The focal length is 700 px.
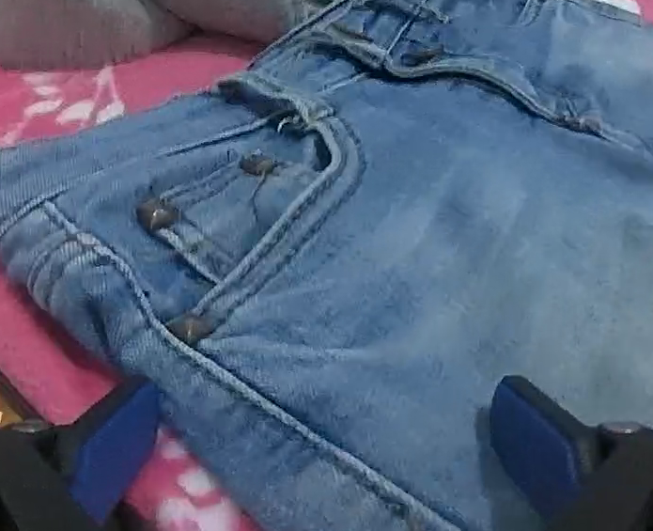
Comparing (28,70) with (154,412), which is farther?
(28,70)

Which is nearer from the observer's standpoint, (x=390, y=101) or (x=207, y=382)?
(x=207, y=382)

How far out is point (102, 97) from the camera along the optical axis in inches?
11.78

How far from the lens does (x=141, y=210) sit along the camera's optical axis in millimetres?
192

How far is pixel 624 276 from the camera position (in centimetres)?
18.6

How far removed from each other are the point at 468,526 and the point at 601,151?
0.17 metres

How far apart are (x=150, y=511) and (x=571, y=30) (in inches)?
13.00

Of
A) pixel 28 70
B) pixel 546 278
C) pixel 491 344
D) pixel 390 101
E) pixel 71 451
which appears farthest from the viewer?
pixel 28 70

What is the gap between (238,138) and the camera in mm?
231

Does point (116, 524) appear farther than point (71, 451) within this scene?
Yes

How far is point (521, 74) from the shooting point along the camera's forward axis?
29.8 centimetres

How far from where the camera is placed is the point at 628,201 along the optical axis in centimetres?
22.2

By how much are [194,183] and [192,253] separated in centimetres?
3.4

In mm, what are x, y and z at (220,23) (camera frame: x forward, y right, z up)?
(328, -52, 118)

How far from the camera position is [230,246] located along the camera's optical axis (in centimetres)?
18.2

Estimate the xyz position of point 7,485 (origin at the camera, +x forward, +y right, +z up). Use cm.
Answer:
(8.0, -4.0, -2.8)

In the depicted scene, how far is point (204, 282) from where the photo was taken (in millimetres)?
172

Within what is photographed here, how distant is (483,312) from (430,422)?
38 millimetres

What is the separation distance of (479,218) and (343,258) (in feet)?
0.15

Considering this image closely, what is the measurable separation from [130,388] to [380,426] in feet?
0.17

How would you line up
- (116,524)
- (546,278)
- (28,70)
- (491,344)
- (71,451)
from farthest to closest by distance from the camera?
(28,70) → (546,278) → (491,344) → (116,524) → (71,451)

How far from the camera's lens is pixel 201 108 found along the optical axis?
0.25 m

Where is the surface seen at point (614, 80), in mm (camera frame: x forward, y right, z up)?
(300, 134, 85)
